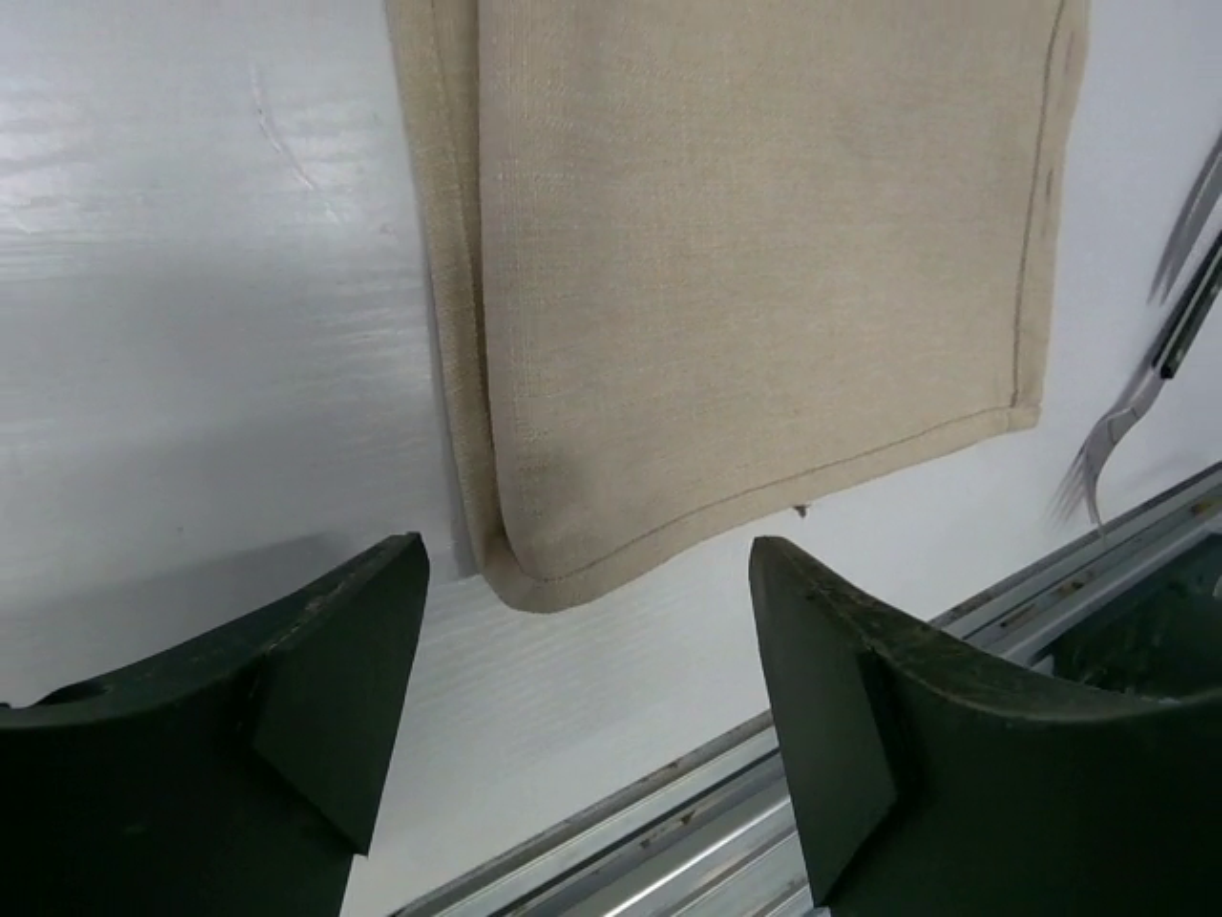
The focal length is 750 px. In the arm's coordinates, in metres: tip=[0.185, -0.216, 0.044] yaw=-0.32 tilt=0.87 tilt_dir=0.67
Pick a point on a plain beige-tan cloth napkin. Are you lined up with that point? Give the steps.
Plain beige-tan cloth napkin: pixel (739, 237)
Where the gripper would land if lowered straight down: (505, 511)
Offset right in the image ~ 0.075 m
Offset up in the image ~ 0.068 m
Image right, in the arm's axes = (cos(yaw), sin(yaw)) = (cos(-0.32), sin(-0.32)) = (0.949, -0.315)
Image up, in the arm's axes = (-sin(yaw), cos(yaw)) = (0.315, 0.949)
Move = offset right * image right + offset up * image up = 0.075 * (0.949, -0.315) + 0.068 * (0.315, 0.949) = (0.093, 0.041) m
Goal = tip + move = (0.185, -0.216) + (0.093, 0.041) = (0.278, -0.175) m
Length of the move = sqrt(0.093**2 + 0.041**2) = 0.102 m
Lined up (within 0.02 m)? 0.102 >= 0.02, so no
